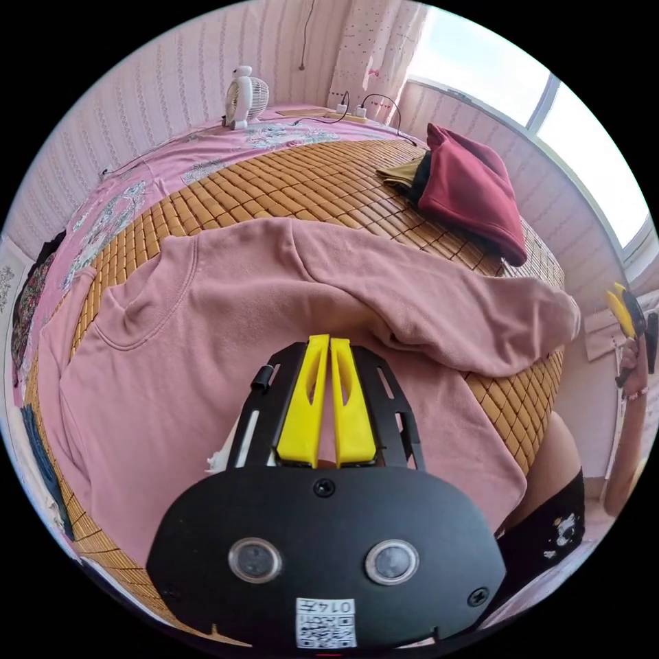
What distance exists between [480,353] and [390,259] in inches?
6.41

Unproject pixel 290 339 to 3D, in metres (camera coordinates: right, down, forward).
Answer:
(-0.038, 0.003, 0.174)

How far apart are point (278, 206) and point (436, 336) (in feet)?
0.93

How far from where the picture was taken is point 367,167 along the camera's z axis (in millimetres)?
335

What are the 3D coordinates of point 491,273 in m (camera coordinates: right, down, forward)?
(0.284, -0.110, 0.263)

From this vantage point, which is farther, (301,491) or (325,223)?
(325,223)

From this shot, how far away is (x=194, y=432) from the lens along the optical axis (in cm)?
13.7

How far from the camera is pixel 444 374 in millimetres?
174

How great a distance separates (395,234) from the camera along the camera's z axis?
25.7cm

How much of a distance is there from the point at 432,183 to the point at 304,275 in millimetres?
278

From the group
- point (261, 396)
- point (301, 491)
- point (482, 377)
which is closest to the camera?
point (301, 491)

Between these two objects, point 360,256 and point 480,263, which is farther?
point 480,263

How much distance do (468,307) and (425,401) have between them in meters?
0.14

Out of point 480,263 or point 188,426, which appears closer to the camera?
point 188,426

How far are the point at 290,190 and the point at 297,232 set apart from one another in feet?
0.48

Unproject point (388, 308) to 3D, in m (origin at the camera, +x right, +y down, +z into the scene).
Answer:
(0.052, -0.025, 0.172)

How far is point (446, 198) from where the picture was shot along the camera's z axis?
237mm

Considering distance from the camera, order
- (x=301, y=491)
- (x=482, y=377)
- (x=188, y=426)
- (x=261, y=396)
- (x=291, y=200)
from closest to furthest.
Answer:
(x=301, y=491)
(x=261, y=396)
(x=188, y=426)
(x=482, y=377)
(x=291, y=200)

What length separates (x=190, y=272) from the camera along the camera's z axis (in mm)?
181

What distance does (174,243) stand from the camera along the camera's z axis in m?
0.18

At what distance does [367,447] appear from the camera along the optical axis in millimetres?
62

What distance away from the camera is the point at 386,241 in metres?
0.23

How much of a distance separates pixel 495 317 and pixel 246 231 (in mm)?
349
